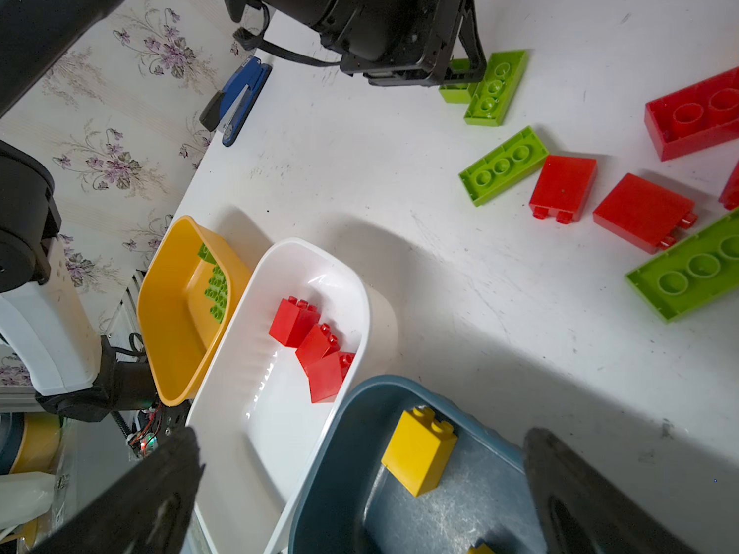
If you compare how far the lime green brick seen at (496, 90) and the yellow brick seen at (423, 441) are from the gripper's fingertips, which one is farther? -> the lime green brick
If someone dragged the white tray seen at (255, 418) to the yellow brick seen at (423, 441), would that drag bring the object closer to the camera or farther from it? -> closer
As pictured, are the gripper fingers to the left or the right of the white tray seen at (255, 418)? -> right
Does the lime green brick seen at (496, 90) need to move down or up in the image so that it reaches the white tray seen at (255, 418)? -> down
